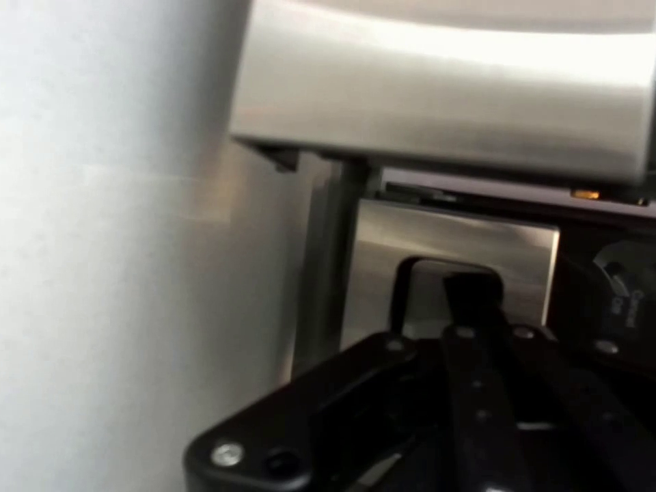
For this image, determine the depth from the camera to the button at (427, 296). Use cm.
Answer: The camera is 14.5 cm from the button at (427, 296).
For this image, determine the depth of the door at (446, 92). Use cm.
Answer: The camera is 9.4 cm from the door at (446, 92).
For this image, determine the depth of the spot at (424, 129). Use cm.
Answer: The camera is 9.4 cm from the spot at (424, 129).
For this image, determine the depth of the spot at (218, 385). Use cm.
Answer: The camera is 13.0 cm from the spot at (218, 385).
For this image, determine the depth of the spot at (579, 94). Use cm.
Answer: The camera is 9.2 cm from the spot at (579, 94).
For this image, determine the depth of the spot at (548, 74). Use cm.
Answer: The camera is 9.2 cm from the spot at (548, 74).
